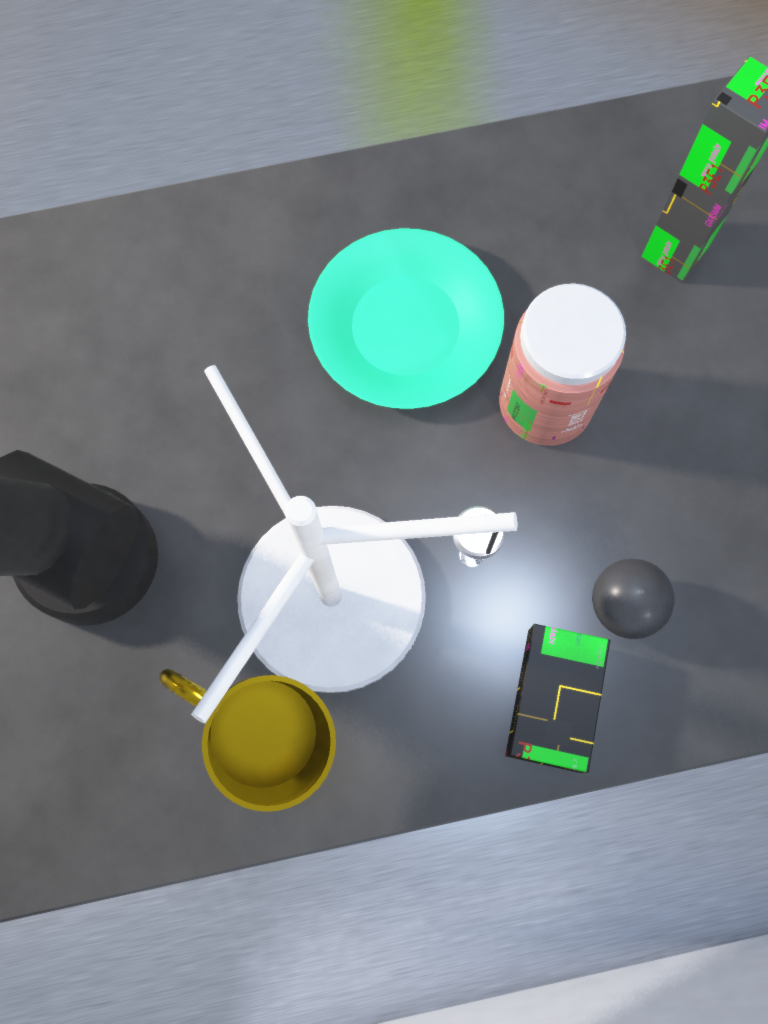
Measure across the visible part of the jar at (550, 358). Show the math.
Real span ≈ 7.0 cm
Edge pixels: (514, 339), (606, 389)
Span in pixels = √((606 - 514)² + (389 - 339)²) = 105 px
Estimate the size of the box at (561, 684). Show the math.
Real span ≈ 9.2 cm
Edge pixels: (546, 765), (571, 631)
Span in pixels = √((571 - 546)² + (765 - 631)²) = 136 px
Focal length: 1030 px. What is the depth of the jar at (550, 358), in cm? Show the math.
Depth = focal length × real span / span in pixels = 1030 × 7.0 / 105 = 68.7 cm
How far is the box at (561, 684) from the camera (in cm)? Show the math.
Depth = focal length × real span / span in pixels = 1030 × 9.2 / 136 = 69.7 cm
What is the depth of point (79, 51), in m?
1.744
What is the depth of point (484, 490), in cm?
78.1
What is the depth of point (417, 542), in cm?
77.1
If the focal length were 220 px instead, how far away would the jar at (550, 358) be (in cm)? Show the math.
Depth = focal length × real span / span in pixels = 220 × 7.0 / 105 = 14.7 cm
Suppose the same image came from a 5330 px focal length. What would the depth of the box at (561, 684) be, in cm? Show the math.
Depth = focal length × real span / span in pixels = 5330 × 9.2 / 136 = 360.6 cm
